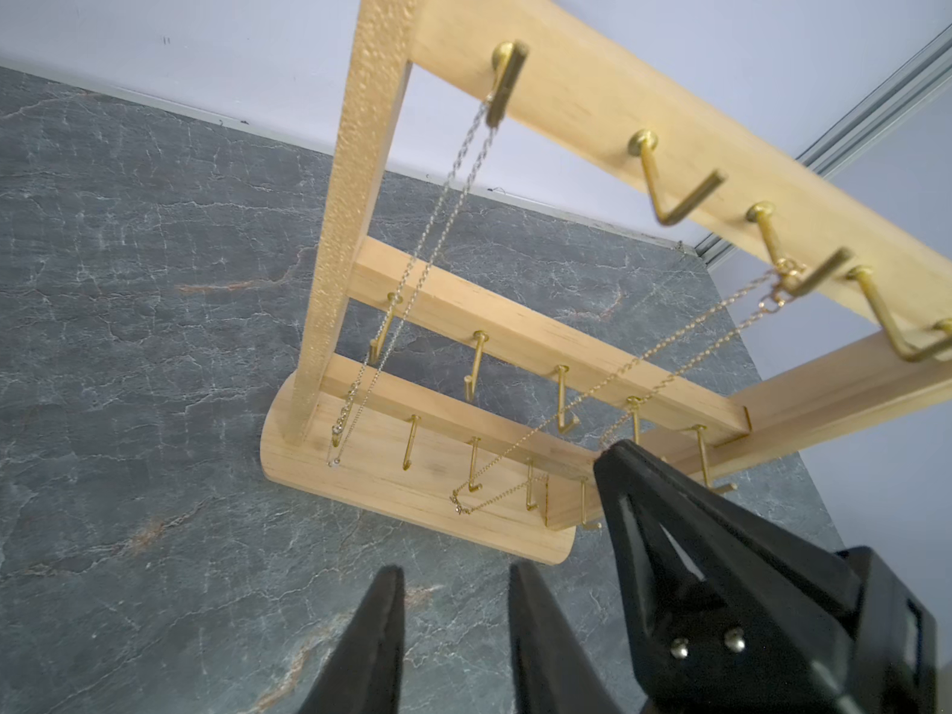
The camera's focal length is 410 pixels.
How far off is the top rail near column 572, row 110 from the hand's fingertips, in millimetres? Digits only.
110
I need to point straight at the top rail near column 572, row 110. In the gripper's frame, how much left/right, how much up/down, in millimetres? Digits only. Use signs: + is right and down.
[29, -93]
